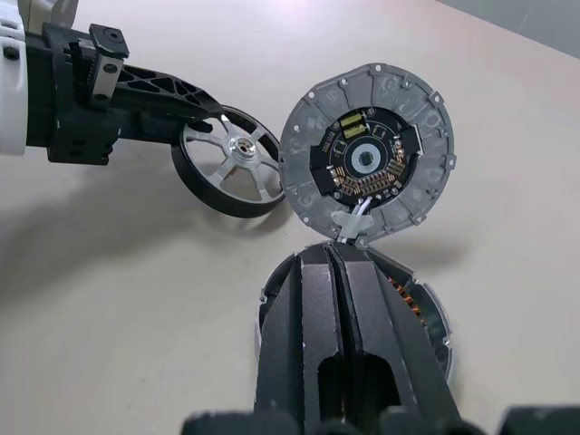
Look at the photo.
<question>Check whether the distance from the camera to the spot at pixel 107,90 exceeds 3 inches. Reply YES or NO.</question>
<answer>YES</answer>
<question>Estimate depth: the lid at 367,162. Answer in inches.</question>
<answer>about 7.3 inches</answer>
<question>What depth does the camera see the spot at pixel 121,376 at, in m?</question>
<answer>about 0.161 meters</answer>
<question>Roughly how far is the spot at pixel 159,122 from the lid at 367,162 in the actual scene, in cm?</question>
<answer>about 11.9 centimeters</answer>
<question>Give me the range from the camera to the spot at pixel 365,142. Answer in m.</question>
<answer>about 0.182 meters</answer>
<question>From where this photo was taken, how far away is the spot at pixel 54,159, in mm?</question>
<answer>about 180 millimeters</answer>
